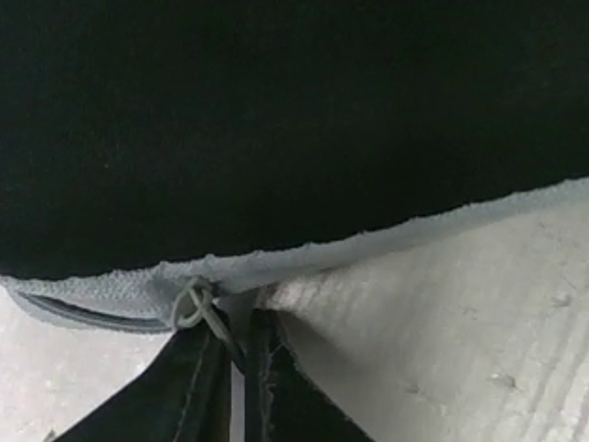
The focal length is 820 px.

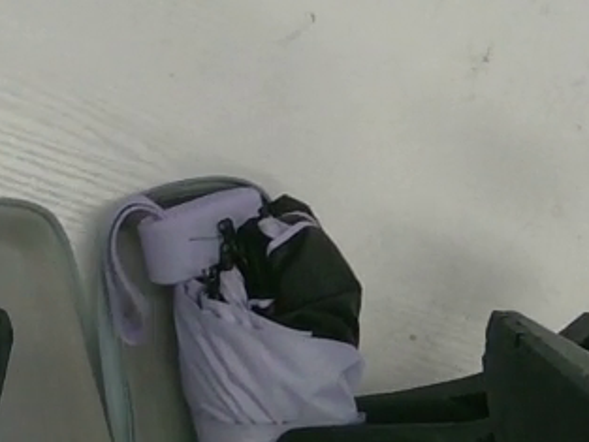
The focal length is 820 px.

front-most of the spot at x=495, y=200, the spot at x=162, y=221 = The spot at x=162, y=221
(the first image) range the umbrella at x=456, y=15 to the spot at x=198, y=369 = 5.5 cm
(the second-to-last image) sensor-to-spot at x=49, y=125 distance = 10.4 cm
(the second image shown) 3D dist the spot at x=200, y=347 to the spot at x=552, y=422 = 21.1 cm
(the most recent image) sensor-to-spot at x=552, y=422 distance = 11.3 cm
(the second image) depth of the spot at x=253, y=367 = 30.3 cm
